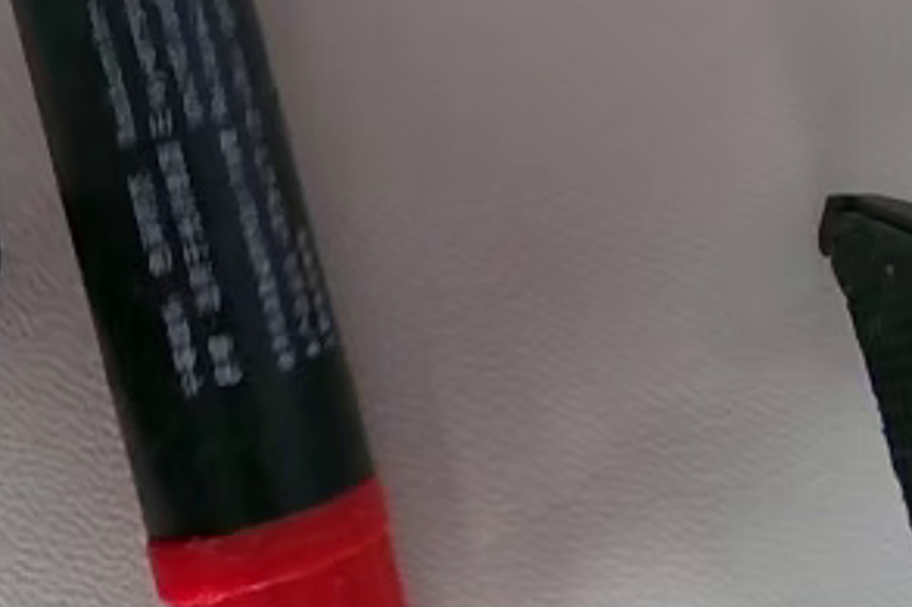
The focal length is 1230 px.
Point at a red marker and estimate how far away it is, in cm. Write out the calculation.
Location: (160, 138)
Endpoints: (54, 165), (278, 109)
Apparent size = √((278 - 54)² + (165 - 109)²) = 231 px
Physical size ≈ 1.7 cm
Distance from the camera = focal length × physical size / apparent size = 1230 × 1.7 / 231 = 9.1 cm
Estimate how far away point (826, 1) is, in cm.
10.5
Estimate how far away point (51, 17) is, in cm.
8.7
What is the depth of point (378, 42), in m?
0.10
